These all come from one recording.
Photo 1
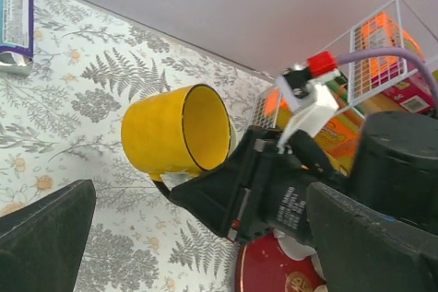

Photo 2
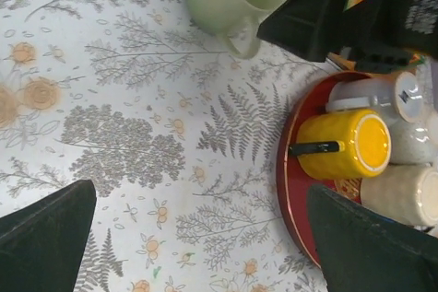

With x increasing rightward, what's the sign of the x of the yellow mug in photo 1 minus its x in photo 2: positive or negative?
Negative

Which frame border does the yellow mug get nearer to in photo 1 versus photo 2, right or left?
Left

